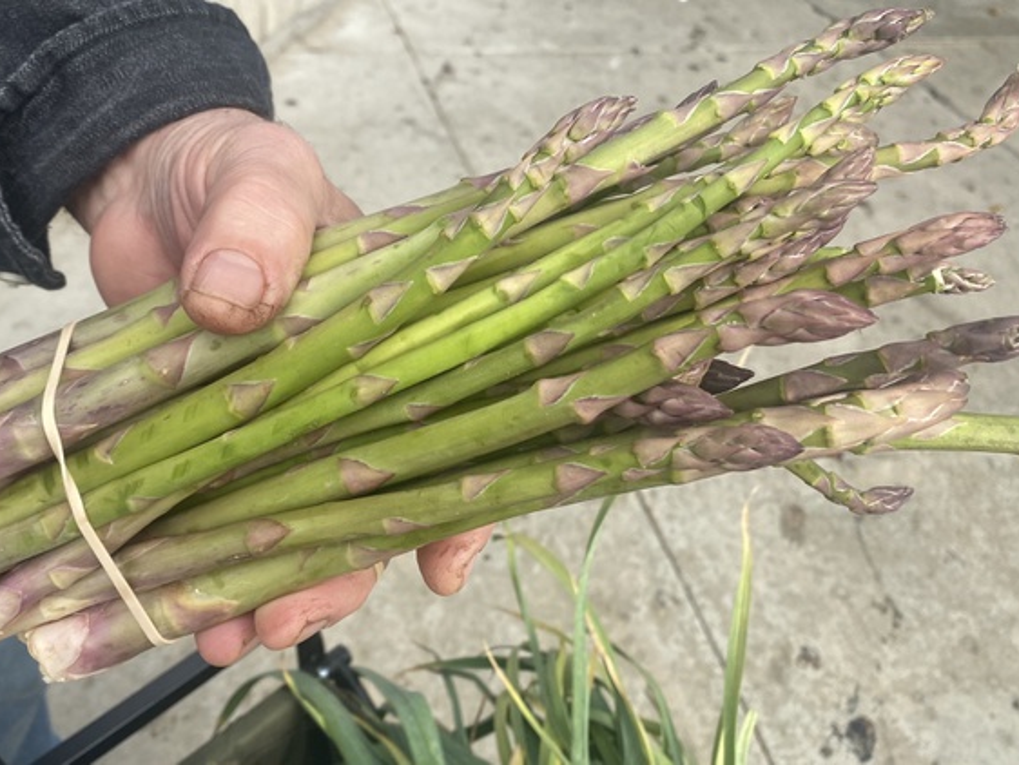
[INFO] the green asparagus stalk at (365,319) depth (from camera): 0.278 m.
[INFO] camera-to-rubber band at (78,499) distance: 0.283 m.
[INFO] depth at pixel (87,365): 0.292 m.
[INFO] range to pixel (104,555): 0.285 m.
